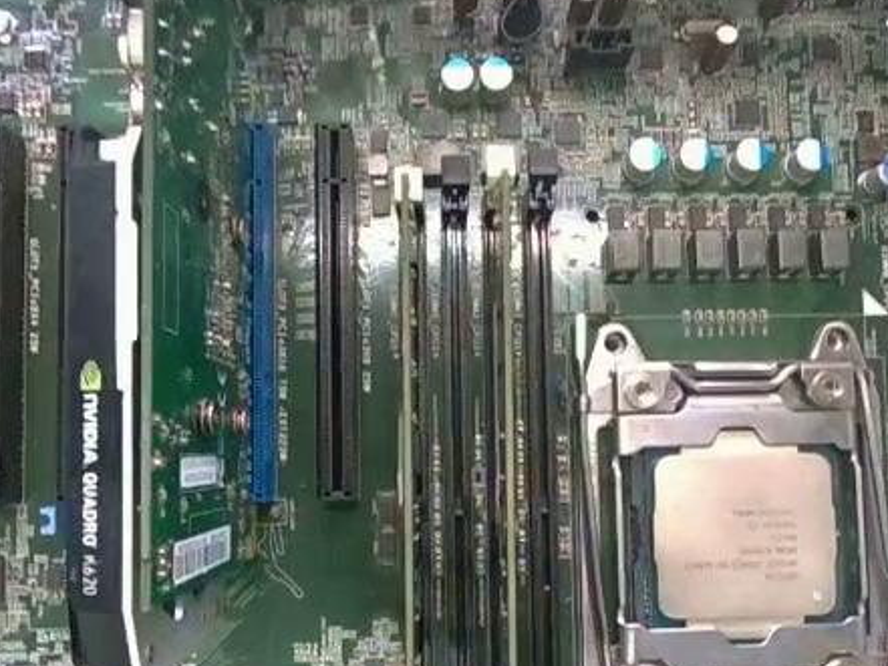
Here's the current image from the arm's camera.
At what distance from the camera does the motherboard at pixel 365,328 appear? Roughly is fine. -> The camera is 8 in from the motherboard at pixel 365,328.
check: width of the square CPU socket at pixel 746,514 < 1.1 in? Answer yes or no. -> No.
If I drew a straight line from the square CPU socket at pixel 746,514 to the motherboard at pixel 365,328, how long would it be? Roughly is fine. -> Around 4 in, point to point.
